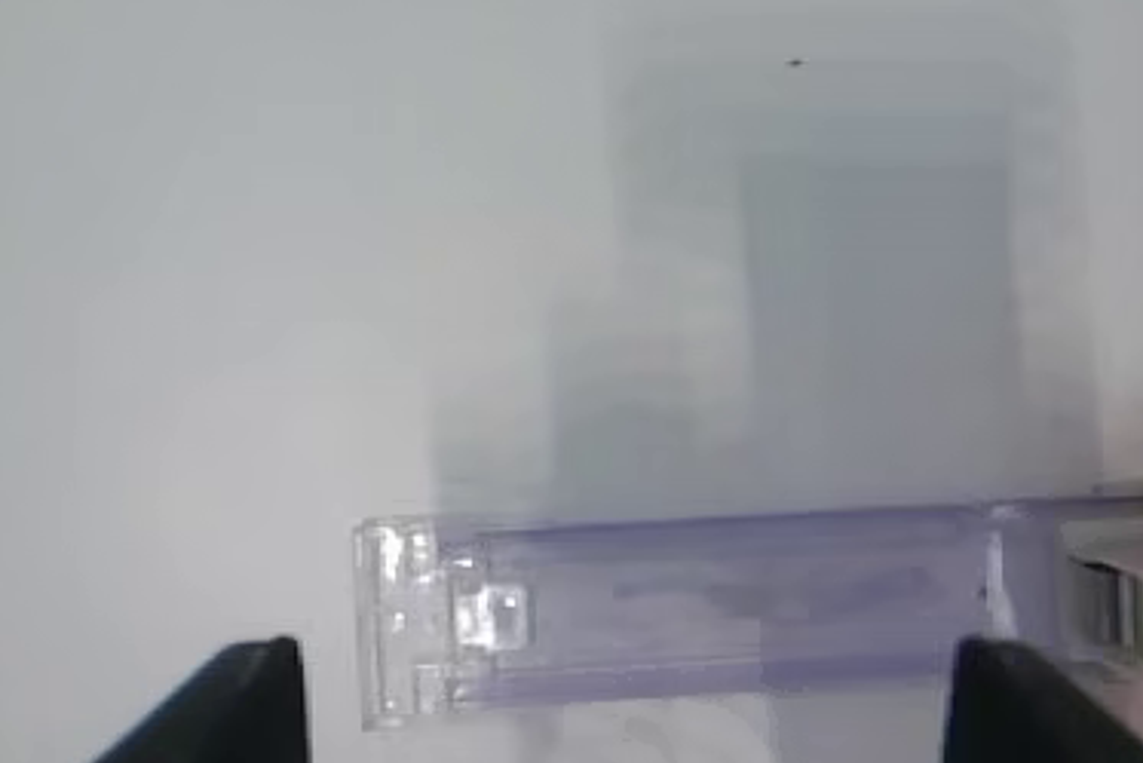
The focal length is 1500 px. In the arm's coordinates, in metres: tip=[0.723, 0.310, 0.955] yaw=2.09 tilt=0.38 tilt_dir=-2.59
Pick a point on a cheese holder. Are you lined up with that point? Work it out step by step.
Cheese holder: at (706, 608)
Where the gripper would land: (623, 504)
Gap right in the image ≈ 0.016 m
Gap up in the image ≈ -0.021 m
Image right, in the arm's axes = (cos(yaw), sin(yaw)) = (cos(2.09), sin(2.09)) = (-0.496, 0.868)
Image up, in the arm's axes = (-sin(yaw), cos(yaw)) = (-0.868, -0.496)
Move = gap right * image right + gap up * image up = 0.016 * (-0.496, 0.868) + (-0.021) * (-0.868, -0.496) = (0.010, 0.024) m
New position = tip + move = (0.723, 0.310) + (0.010, 0.024) = (0.733, 0.334) m
Distance to move = sqrt(0.010^2 + 0.024^2) = 0.026 m
Lined up (within 0.02 m)? 0.026 >= 0.02, so no
